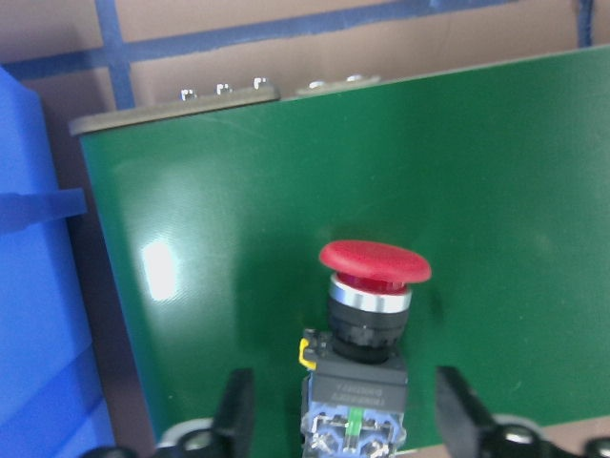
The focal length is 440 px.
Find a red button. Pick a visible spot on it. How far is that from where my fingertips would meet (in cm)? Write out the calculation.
Where the fingertips would meet: pixel (341, 389), depth ≈ 16.0 cm
Red button: pixel (369, 266), depth ≈ 15.5 cm
Forward = object depth - fingertip depth = 15.5 - 16.0 = -0.5 cm
Right of the fingertips ≈ 0.9 cm
Down from the fingertips ≈ -4.5 cm
Distance = √(forward² + right² + down²) = √((-0.5)² + 0.9² + (-4.5)²) = 4.6 cm
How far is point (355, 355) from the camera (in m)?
0.156
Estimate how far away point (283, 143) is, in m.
0.165
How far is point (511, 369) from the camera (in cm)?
18.1
